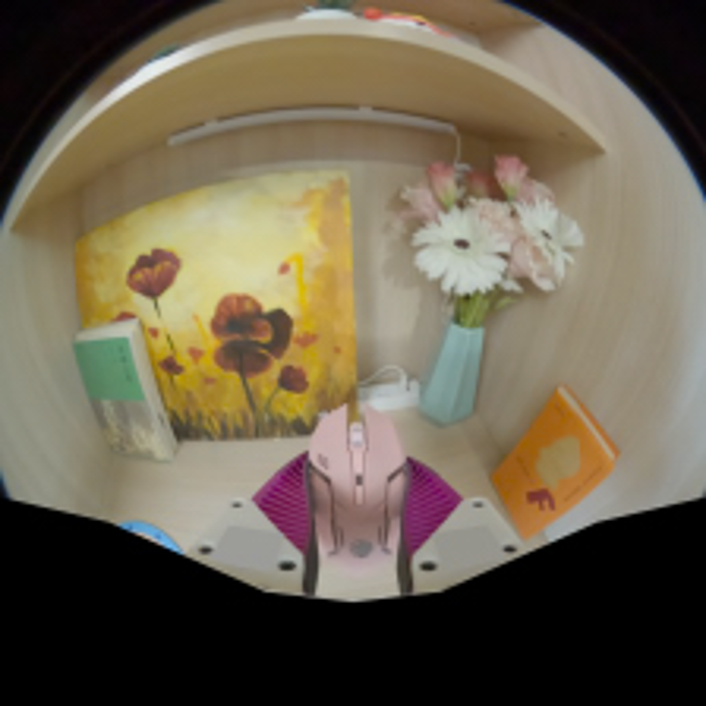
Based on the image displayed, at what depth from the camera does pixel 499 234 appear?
0.245 meters

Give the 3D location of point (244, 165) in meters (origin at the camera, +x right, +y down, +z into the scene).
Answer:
(-0.153, -0.261, 0.296)

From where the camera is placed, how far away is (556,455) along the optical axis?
0.805 ft

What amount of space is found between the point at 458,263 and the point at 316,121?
0.277m

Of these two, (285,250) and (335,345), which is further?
(335,345)

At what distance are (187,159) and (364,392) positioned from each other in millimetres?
497

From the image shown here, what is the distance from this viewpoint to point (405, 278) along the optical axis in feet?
1.457

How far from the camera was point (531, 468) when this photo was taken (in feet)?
0.935

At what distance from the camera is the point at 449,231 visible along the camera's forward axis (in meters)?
0.286

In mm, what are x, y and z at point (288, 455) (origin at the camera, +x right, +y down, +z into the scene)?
(-105, 167, 416)

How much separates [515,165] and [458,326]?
0.233 meters

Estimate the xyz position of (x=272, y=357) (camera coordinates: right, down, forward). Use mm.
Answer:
(-114, 8, 379)

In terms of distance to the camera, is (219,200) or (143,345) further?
(143,345)

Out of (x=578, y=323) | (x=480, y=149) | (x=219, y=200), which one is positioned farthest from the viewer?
(x=480, y=149)

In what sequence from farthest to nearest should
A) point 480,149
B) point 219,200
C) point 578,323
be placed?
1. point 480,149
2. point 219,200
3. point 578,323

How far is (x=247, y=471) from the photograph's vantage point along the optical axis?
38.5 centimetres

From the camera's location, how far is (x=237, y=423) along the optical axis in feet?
1.356

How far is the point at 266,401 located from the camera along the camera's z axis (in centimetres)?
40.5

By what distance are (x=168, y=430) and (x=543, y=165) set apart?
2.311 ft

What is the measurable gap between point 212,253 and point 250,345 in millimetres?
137

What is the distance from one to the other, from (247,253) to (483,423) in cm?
48.2

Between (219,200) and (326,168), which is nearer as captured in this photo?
(219,200)

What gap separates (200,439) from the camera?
1.365 ft
